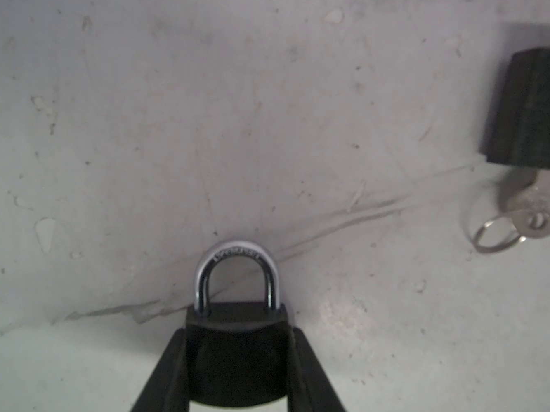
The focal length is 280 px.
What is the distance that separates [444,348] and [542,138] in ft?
0.228

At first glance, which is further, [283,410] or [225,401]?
[283,410]

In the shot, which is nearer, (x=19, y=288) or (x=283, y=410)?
(x=19, y=288)

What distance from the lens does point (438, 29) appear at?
8.1cm

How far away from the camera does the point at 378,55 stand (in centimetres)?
8.0

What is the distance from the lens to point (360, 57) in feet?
0.262

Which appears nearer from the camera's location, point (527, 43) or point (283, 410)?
point (527, 43)

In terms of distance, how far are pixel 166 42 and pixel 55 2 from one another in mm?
31

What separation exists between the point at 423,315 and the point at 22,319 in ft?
0.451

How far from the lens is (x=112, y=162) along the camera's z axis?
3.09 inches

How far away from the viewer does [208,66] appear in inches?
2.96

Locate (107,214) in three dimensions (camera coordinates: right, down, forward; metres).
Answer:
(-0.053, 0.002, 0.082)

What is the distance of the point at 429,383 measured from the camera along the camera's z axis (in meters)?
0.112

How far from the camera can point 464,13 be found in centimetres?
8.0

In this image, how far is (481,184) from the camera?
0.094 meters

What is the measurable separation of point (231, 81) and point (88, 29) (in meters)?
0.042

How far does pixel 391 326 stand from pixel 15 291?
0.129 m

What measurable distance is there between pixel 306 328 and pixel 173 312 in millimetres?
46

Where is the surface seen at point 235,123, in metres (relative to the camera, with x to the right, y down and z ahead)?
(-0.012, -0.023, 0.080)

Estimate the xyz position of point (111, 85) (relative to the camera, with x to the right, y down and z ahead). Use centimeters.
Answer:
(-4.7, -3.3, 7.3)

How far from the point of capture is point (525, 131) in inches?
3.18
